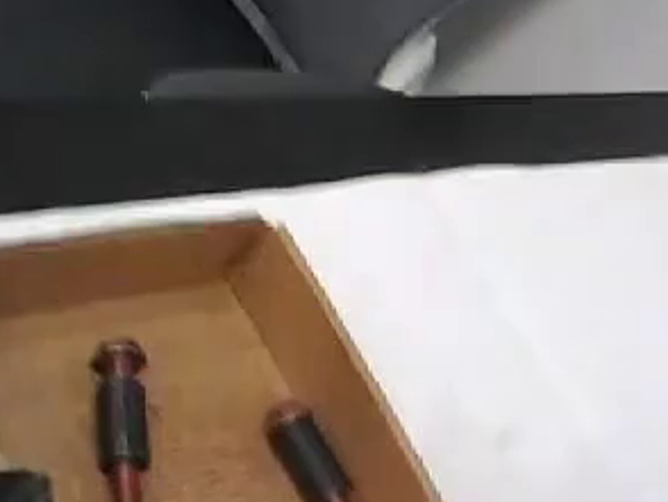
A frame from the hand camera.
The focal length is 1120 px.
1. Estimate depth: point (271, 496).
43cm
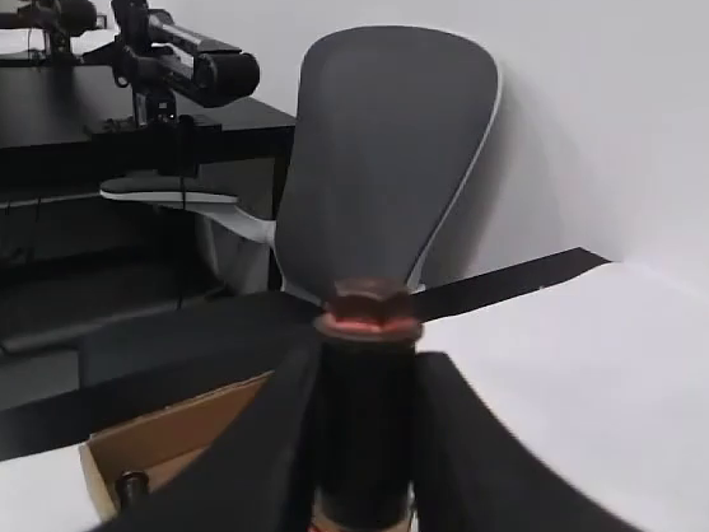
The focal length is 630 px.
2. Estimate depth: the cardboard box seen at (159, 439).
45cm
